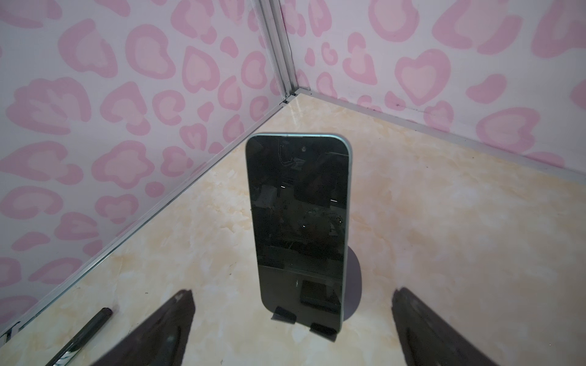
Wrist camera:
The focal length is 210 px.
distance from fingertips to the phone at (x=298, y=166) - 6.9 cm
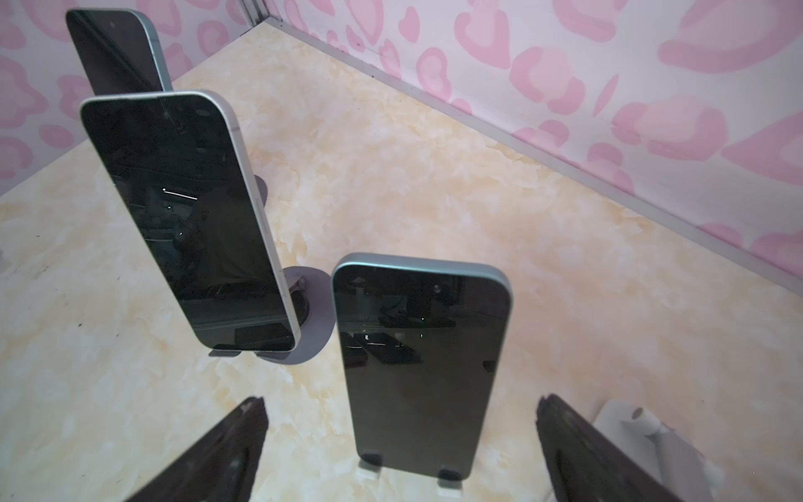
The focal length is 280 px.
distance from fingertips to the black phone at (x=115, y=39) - 28.9 cm
